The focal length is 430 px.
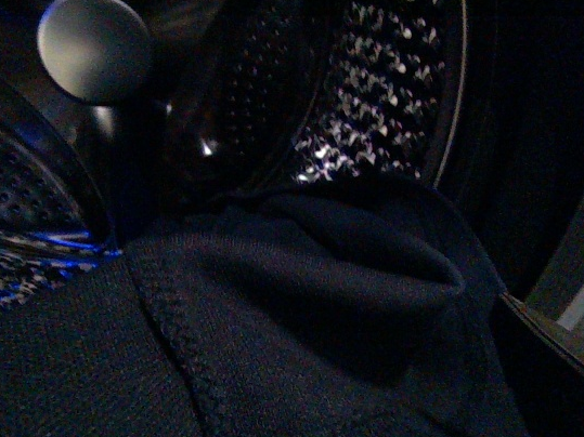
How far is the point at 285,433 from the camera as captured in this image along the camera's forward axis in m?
0.064

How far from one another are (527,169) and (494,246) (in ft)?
0.148

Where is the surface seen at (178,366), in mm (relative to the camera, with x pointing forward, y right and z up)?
(67, -18, -23)

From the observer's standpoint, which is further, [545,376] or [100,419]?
[545,376]

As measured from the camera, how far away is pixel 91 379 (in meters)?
0.061

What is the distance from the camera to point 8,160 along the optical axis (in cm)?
43.5

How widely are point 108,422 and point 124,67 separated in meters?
0.435

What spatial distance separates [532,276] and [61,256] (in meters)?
0.475

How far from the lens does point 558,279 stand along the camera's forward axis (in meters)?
0.214

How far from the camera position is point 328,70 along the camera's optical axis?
520mm

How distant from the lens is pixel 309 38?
520 mm

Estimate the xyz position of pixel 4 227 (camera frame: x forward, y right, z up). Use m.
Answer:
(0.464, -0.321, -0.010)

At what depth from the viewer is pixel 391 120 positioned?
1.477 ft

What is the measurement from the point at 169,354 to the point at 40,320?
0.82 inches

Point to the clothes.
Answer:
(281,338)

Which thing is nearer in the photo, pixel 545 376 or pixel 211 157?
pixel 545 376

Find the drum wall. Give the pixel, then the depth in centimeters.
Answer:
[378,78], 46.0 centimeters

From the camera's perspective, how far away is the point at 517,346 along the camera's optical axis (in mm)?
91
